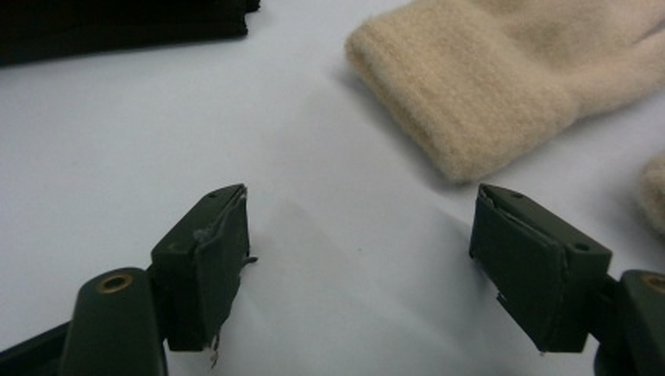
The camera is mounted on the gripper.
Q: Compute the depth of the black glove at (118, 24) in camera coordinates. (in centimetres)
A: 16.1 centimetres
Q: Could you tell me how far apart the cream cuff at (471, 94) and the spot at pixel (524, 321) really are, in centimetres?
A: 7.9 centimetres
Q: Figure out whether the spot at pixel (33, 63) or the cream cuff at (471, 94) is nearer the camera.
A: The cream cuff at (471, 94)
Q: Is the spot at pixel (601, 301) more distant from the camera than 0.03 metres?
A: Yes
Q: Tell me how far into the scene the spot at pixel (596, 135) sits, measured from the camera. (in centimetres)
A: 14.3 centimetres
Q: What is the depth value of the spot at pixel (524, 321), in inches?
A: 2.9 inches
